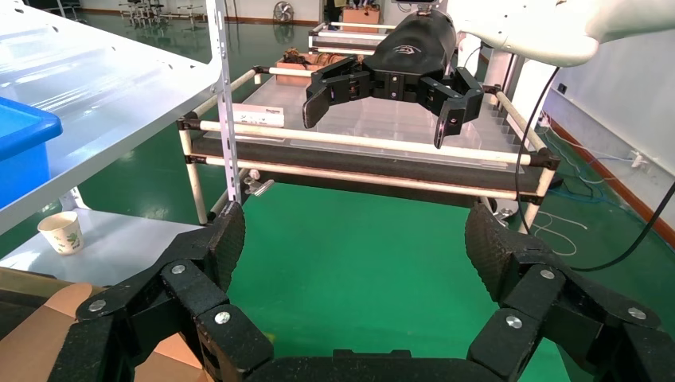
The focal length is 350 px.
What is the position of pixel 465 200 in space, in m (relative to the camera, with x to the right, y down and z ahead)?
(0.369, 0.017, 1.005)

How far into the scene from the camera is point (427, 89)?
309 millimetres

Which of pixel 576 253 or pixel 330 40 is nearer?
pixel 576 253

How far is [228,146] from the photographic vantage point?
72.1cm

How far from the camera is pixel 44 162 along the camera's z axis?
32.5cm

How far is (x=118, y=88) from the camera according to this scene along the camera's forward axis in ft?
1.773

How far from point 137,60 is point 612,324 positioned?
2.446 ft

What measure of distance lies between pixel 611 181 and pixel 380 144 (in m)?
2.309

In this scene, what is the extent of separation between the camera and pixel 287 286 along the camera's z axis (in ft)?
1.930

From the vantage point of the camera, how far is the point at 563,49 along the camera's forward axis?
1.651 ft

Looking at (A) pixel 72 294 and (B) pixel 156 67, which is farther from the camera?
(B) pixel 156 67

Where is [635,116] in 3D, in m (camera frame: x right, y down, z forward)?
(1.927, -0.510, 2.224)

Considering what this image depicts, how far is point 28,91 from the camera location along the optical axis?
498 mm

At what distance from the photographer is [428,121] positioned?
47.75 inches

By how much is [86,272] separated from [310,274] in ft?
1.709

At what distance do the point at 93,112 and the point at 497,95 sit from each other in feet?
4.618

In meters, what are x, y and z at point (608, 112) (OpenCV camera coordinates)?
(1.940, -0.594, 2.462)

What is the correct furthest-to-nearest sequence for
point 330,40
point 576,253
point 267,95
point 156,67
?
1. point 330,40
2. point 576,253
3. point 267,95
4. point 156,67

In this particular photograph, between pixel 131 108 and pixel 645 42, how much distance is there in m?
2.934

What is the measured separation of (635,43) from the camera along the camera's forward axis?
225.9 cm

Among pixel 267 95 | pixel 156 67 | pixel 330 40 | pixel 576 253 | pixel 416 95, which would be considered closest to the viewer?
pixel 416 95

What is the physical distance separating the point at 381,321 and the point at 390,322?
0.045 feet

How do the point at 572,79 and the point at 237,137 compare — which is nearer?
the point at 237,137
